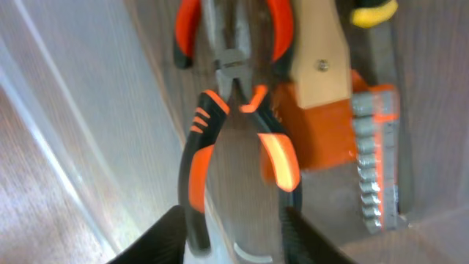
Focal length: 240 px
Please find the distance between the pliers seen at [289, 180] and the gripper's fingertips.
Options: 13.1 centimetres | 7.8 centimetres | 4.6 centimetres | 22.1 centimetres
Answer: 4.6 centimetres
